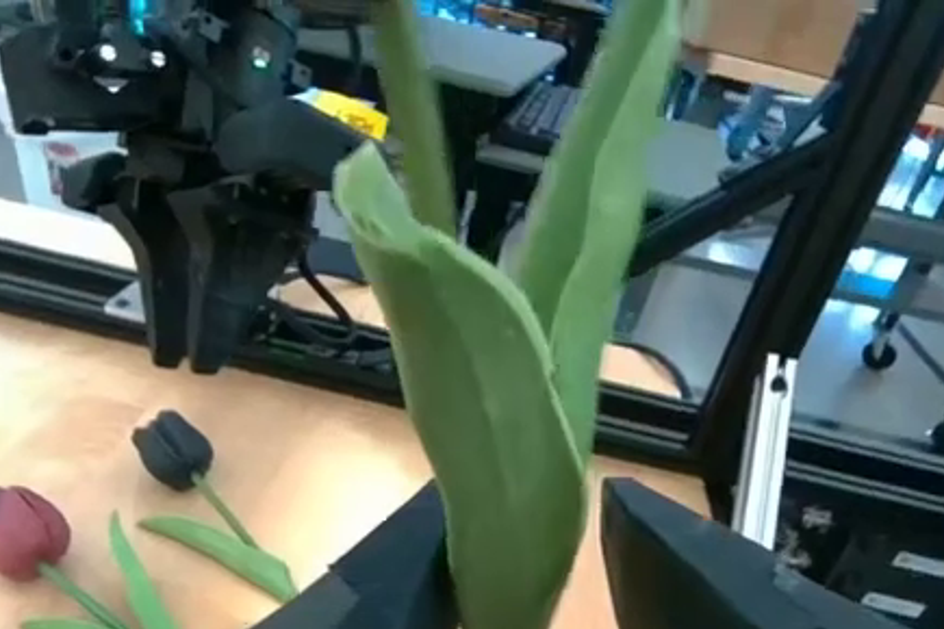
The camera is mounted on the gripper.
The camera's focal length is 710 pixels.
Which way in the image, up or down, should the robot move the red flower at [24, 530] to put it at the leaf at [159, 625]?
down

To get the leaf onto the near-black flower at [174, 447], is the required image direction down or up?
up

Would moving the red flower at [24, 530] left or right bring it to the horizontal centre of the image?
right

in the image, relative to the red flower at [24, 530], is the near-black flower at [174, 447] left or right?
right

